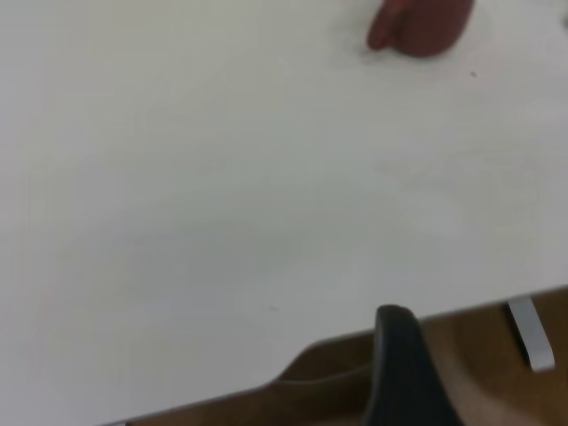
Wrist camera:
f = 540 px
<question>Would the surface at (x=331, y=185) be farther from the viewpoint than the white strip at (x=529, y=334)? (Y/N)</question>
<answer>N</answer>
